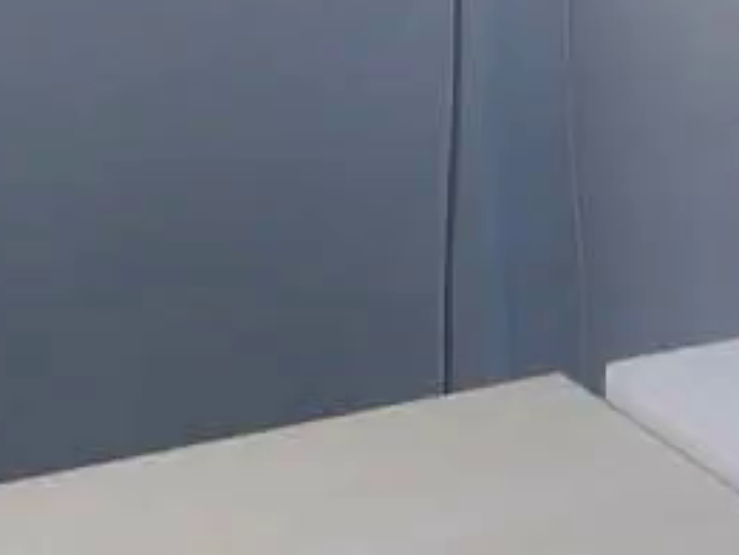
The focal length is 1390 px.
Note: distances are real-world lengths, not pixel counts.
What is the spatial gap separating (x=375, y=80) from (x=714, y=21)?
0.236 meters

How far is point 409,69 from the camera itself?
3.397ft

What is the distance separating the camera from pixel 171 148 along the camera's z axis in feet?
3.182

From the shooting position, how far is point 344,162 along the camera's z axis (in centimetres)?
103.1

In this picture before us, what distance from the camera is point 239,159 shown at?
99.3 cm

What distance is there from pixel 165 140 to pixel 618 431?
409 millimetres

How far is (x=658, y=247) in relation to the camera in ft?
3.585

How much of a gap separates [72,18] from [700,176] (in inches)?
18.34

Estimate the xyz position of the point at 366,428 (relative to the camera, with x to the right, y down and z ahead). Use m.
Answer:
(-0.001, 0.079, 0.723)

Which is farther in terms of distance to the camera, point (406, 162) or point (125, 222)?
point (406, 162)

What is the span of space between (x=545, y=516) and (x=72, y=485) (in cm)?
23.0

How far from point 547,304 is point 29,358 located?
1.391 ft

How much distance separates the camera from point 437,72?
41.20 inches

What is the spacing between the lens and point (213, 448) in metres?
0.708

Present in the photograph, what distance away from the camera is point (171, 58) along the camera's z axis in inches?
37.55

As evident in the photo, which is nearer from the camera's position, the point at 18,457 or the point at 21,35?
the point at 21,35

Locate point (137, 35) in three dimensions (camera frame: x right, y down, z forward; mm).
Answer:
(-156, -163, 940)

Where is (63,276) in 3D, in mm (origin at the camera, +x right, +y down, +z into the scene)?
(-213, -2, 960)

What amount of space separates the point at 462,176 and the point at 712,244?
0.618ft

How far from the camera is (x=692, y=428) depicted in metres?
0.703
